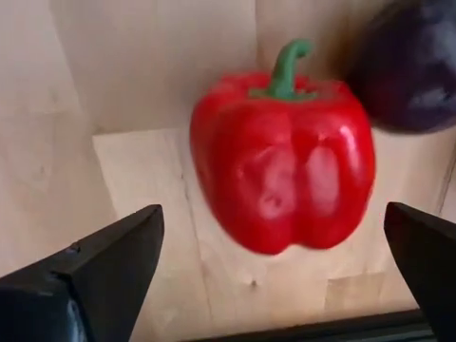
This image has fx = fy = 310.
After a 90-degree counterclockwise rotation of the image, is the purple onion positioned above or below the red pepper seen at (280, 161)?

above

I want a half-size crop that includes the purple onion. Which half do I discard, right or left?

left

